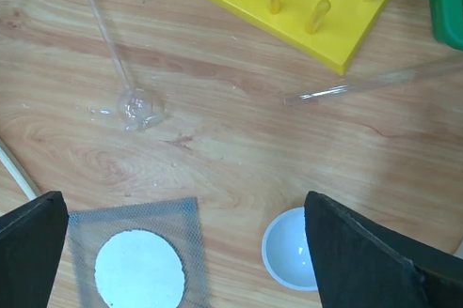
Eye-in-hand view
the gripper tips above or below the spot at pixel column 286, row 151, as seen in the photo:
Below.
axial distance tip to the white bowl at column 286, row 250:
6.4 centimetres.
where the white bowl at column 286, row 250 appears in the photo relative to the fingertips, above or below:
Below.
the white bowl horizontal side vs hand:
Right.
